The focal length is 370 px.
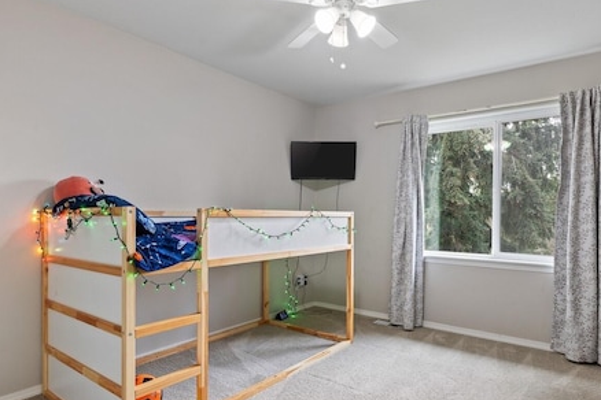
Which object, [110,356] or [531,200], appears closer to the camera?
[110,356]

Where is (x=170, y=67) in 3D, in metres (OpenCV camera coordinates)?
(-1.01, -1.04, 3.04)

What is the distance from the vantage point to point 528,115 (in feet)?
10.2

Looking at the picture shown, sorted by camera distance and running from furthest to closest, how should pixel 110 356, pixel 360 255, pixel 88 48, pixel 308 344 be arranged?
pixel 360 255 > pixel 308 344 > pixel 88 48 > pixel 110 356

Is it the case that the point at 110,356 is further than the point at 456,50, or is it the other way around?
the point at 456,50

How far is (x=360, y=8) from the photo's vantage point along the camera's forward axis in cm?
230

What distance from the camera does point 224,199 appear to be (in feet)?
11.3

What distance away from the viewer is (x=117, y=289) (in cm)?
176

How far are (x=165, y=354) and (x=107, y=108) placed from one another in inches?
72.7

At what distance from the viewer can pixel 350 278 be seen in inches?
123

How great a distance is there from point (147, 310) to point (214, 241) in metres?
1.16

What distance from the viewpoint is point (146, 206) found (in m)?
2.86

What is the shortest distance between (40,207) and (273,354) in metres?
1.88

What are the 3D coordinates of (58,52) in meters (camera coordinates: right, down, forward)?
(-1.51, -0.92, 2.46)

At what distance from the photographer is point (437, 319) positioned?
346 centimetres

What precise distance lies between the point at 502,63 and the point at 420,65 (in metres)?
0.68

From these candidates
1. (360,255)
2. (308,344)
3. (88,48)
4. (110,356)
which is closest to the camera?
(110,356)

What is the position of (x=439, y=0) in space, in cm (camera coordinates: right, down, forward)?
(83, -117, 218)

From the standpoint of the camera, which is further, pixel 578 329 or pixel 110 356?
pixel 578 329

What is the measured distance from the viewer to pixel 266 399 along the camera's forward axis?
7.19 feet

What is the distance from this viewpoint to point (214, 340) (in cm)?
321

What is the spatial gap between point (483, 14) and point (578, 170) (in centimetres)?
142

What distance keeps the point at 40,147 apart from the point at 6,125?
19 cm
